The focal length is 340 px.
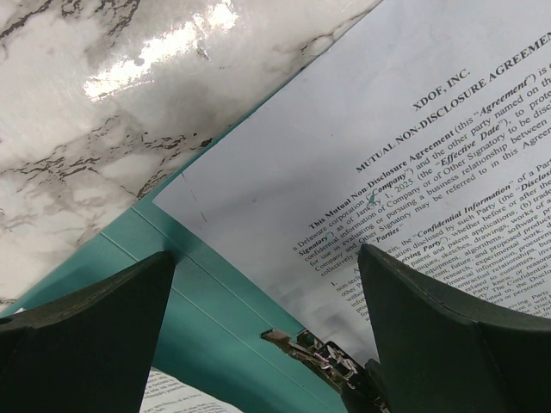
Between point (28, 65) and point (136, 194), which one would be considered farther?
point (136, 194)

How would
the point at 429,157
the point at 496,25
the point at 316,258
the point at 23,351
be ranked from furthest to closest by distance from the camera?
the point at 316,258 > the point at 429,157 > the point at 496,25 > the point at 23,351

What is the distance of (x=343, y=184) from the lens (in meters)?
0.133

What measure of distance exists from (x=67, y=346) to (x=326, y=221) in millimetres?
99

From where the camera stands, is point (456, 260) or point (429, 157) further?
point (456, 260)

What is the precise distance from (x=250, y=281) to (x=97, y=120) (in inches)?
3.67

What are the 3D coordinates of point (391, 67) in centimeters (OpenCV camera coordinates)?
(3.8, -4.8, 11.1)

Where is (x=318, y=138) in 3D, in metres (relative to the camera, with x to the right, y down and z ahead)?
(0.015, -0.026, 0.124)

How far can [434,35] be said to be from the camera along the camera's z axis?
0.348 feet

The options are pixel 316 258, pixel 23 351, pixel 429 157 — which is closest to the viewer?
pixel 23 351

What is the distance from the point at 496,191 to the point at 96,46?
15.6cm

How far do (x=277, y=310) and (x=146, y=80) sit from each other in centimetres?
11.9

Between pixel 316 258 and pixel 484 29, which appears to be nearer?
pixel 484 29

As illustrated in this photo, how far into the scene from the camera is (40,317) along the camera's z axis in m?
0.074

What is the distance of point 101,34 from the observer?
0.106 meters

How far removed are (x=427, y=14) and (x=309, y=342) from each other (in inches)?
6.08

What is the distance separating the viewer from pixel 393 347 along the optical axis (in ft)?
0.342

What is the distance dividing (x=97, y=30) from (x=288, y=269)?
11.6 cm

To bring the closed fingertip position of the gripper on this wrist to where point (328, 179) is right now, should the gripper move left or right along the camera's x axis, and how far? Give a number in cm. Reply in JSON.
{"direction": "right", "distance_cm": 2.6}

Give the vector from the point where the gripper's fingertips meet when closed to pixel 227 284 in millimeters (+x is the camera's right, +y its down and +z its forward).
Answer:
(-18, 17, 12)

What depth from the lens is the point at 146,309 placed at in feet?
0.390

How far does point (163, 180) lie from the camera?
133mm

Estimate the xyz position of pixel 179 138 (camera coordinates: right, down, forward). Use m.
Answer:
(-0.036, -0.027, 0.124)

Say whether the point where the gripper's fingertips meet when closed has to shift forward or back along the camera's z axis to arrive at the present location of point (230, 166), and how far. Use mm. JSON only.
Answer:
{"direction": "back", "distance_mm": 20}

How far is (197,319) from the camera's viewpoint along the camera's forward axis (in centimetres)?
17.4

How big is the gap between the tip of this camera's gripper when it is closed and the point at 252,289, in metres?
0.024

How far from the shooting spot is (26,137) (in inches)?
4.86
